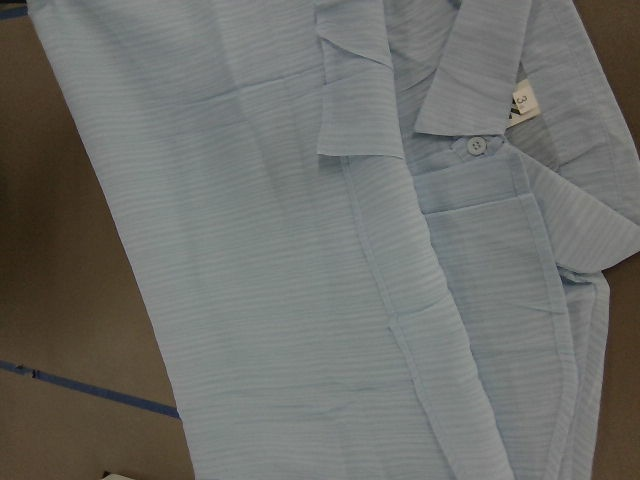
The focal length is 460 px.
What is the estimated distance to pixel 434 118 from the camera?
1.028 feet

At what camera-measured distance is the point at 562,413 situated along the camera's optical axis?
301 millimetres

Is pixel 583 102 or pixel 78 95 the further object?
pixel 78 95

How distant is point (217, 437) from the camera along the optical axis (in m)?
0.352

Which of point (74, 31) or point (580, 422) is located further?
point (74, 31)

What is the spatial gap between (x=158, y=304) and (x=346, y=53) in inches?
8.82

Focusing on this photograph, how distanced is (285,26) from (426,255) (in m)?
0.183

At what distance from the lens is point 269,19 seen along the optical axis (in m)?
0.319

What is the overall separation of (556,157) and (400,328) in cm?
15.0

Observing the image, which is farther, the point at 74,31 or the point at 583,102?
the point at 74,31

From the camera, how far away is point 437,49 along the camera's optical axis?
31.2 cm

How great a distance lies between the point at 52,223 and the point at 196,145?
23.9 centimetres

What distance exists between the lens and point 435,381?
304mm

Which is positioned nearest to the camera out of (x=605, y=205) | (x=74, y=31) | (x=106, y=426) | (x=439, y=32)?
(x=605, y=205)

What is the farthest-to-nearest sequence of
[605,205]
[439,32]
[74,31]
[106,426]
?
[106,426] → [74,31] → [439,32] → [605,205]

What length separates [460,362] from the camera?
0.297 meters

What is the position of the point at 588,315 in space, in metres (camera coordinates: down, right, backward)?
(0.049, 0.171, -0.296)

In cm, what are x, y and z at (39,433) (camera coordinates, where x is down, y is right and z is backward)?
(21.6, -31.1, -50.9)

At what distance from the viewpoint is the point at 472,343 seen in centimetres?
32.1

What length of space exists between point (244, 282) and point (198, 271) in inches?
1.40

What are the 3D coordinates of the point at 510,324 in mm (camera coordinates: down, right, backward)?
(58, 127, -311)

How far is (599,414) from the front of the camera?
297 mm

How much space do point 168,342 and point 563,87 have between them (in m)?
0.327
